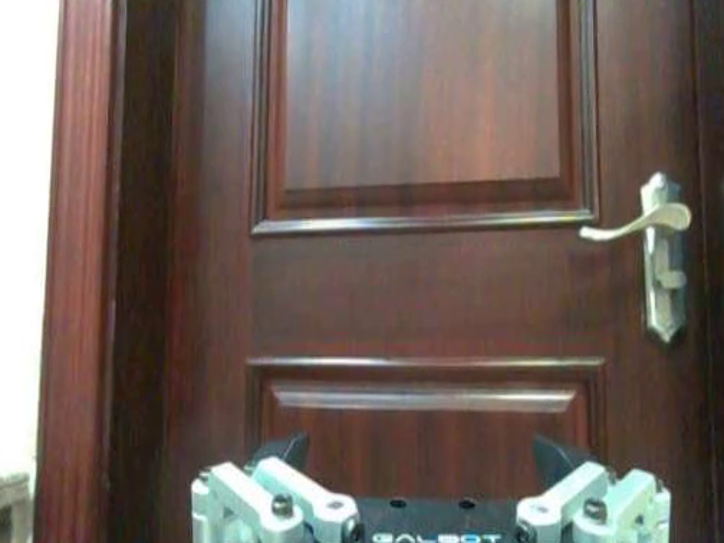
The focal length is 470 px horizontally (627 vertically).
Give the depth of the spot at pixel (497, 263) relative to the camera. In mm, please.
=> 560 mm
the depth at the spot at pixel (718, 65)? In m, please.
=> 0.482 m
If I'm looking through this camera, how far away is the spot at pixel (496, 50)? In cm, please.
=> 58.8 cm
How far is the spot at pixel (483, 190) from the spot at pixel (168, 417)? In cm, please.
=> 46.4 cm
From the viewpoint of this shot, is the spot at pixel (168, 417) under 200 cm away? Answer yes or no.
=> Yes
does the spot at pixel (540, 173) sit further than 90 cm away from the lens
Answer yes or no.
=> No
